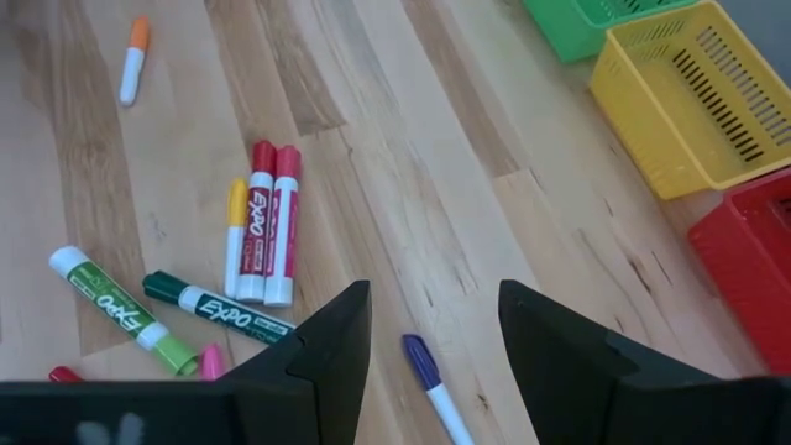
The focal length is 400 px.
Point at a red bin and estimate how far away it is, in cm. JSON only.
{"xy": [739, 239], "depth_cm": 27.2}
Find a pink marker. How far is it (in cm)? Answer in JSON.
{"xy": [281, 246], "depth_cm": 27.7}
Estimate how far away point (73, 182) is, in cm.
29.7
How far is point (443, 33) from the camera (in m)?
0.38
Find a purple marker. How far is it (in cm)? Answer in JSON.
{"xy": [415, 350], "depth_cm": 26.7}
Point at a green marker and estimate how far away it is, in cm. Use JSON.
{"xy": [72, 265], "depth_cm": 26.1}
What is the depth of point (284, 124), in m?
0.33
